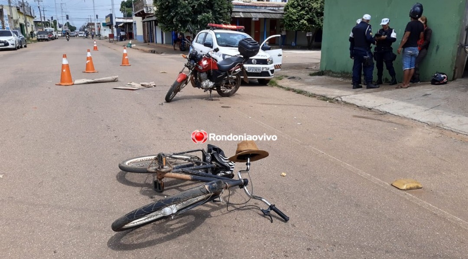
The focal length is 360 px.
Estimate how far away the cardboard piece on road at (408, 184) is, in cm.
414.8
